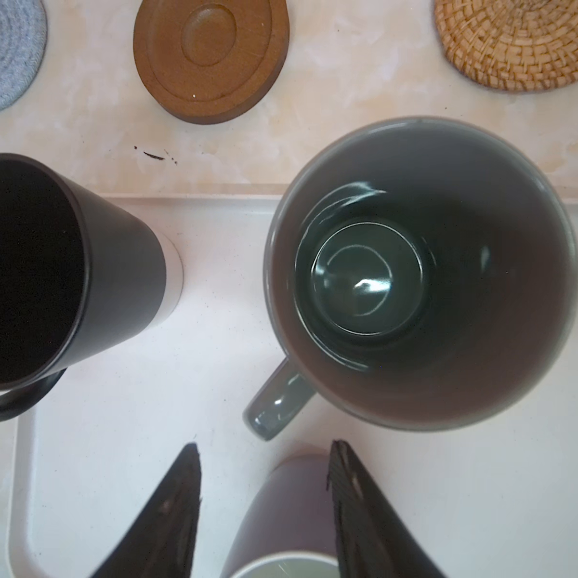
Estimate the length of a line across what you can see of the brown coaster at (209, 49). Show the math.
Real size: about 10.5 cm
Opposite edges: (135, 61), (283, 61)
Apparent size = 283 - 135 = 148 px
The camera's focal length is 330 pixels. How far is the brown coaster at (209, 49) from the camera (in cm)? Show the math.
Distance from the camera = focal length * real size / apparent size = 330 * 10.5 / 148 = 23.4 cm
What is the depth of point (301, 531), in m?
0.13
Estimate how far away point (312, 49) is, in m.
0.21
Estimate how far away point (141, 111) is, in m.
0.24
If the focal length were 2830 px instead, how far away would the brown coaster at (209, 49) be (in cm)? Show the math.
Distance from the camera = focal length * real size / apparent size = 2830 * 10.5 / 148 = 200.8 cm
